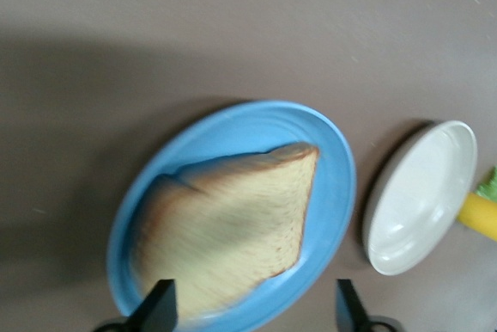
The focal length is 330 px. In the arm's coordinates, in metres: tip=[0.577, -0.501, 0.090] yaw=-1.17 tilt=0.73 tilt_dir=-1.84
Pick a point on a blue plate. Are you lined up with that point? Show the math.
Blue plate: at (256, 126)
Where the gripper would land if lowered vertically: (203, 225)
Offset right in the image: about 0.056 m
Offset up in the image: about 0.045 m
Image right, in the arm's axes = (cos(yaw), sin(yaw)) = (cos(-1.17), sin(-1.17)) = (0.390, -0.921)
Image up, in the arm's axes = (-sin(yaw), cos(yaw)) = (0.921, 0.390)
Move = offset right * image right + offset up * image up = 0.056 * (0.390, -0.921) + 0.045 * (0.921, 0.390) = (0.063, -0.034) m
Target = tip + move = (0.577, -0.501) + (0.063, -0.034) = (0.640, -0.535) m
Distance to move = sqrt(0.063^2 + (-0.034)^2) = 0.072 m
Lined up (within 0.02 m)? 0.072 >= 0.02, so no
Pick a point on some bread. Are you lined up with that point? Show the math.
Bread: at (220, 232)
Where the gripper would land if lowered vertically: (203, 225)
Offset right in the image: about 0.010 m
Offset up in the image: about -0.010 m
Image right, in the arm's axes = (cos(yaw), sin(yaw)) = (cos(-1.17), sin(-1.17)) = (0.390, -0.921)
Image up, in the arm's axes = (-sin(yaw), cos(yaw)) = (0.921, 0.390)
Move = offset right * image right + offset up * image up = 0.010 * (0.390, -0.921) + (-0.010) * (0.921, 0.390) = (-0.005, -0.013) m
Target = tip + move = (0.577, -0.501) + (-0.005, -0.013) = (0.572, -0.514) m
Distance to move = sqrt((-0.005)^2 + (-0.013)^2) = 0.014 m
Lined up (within 0.02 m)? 0.014 < 0.02, so yes
